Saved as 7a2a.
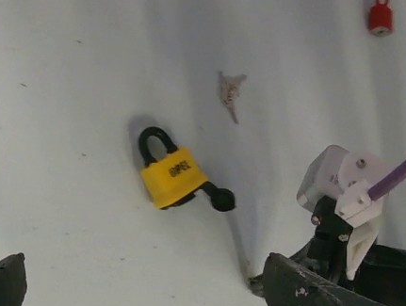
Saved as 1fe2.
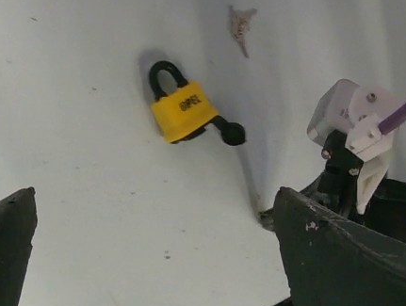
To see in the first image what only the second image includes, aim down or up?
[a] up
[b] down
b
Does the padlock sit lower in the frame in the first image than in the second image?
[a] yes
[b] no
a
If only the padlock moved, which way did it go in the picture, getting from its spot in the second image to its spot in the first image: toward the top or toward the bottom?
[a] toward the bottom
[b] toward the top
a
